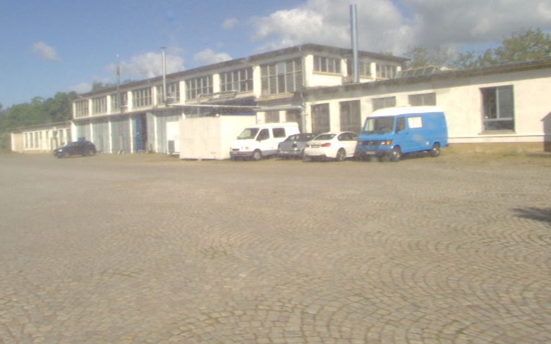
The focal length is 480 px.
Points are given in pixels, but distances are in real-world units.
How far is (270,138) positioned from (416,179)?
14.8 meters

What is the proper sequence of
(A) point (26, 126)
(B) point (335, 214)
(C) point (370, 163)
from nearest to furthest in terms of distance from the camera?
1. (B) point (335, 214)
2. (C) point (370, 163)
3. (A) point (26, 126)

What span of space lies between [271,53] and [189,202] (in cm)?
2649

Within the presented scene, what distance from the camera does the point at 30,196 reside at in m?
12.3

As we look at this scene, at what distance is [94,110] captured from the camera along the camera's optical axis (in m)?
57.9

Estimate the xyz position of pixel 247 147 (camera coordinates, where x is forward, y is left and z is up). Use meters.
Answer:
(27.61, 1.67, 1.36)

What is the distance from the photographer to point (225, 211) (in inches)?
364

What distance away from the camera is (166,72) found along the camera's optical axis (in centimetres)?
4458

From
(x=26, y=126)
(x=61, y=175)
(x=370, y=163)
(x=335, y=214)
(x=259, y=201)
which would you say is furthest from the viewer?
(x=26, y=126)

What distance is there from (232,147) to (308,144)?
19.0ft

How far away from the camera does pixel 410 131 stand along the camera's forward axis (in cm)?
2281

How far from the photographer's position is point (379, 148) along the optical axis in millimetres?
22121

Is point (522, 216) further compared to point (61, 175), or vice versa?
point (61, 175)

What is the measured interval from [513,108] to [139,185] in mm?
19137

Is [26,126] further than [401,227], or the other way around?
[26,126]

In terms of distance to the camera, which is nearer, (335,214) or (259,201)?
(335,214)

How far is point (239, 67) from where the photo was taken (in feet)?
127

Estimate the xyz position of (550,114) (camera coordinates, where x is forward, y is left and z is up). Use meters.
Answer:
(23.62, -12.64, 2.62)

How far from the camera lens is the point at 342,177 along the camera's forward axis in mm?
15301

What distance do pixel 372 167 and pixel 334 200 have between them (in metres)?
9.51

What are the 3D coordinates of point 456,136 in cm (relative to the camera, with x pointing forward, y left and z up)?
(2664, -953, 184)

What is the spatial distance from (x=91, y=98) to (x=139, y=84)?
12.3 m

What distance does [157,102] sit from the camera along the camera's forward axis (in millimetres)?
47493
